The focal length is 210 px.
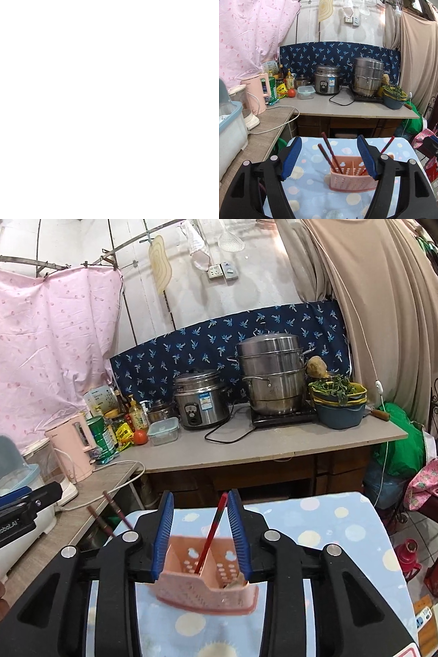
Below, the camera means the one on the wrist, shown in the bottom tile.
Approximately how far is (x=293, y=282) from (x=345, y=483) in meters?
1.17

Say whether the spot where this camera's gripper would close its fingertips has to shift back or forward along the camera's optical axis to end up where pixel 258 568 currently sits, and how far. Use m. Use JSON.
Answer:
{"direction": "back", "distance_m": 0.063}

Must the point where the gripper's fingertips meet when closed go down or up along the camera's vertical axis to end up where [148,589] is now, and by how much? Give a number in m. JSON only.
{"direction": "down", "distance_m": 0.260}

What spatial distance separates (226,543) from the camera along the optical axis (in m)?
0.26

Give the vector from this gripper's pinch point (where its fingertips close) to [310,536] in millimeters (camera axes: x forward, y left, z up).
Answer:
(240, -204, -159)

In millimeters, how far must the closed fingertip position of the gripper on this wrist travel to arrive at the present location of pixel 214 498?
819

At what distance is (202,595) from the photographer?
0.750ft

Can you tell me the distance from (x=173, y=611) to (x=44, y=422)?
896 mm

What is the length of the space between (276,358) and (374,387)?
613 millimetres

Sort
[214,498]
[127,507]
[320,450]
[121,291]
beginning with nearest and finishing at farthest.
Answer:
1. [320,450]
2. [127,507]
3. [214,498]
4. [121,291]

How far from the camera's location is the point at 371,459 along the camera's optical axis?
78.7cm

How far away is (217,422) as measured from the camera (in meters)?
0.99

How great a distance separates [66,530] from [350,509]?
0.73 meters

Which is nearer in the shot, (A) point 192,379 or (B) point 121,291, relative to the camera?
(A) point 192,379

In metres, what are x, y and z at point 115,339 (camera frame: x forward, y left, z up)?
(1.193, 0.691, 0.691)

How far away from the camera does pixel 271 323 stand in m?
0.99

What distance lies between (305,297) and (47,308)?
1.46m

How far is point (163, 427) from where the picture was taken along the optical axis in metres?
0.94

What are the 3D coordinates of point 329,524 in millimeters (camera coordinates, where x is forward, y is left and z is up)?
(382, -246, -182)

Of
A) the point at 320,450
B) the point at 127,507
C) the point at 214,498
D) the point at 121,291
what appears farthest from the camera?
the point at 121,291

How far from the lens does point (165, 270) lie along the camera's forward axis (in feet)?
2.59

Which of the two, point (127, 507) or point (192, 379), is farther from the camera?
point (192, 379)

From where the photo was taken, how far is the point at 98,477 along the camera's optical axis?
0.69 meters

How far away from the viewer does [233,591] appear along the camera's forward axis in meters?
0.21

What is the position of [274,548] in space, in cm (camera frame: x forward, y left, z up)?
(7.0, -2.2, -4.2)

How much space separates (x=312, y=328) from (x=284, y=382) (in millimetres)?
502

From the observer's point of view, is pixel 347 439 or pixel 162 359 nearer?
pixel 347 439
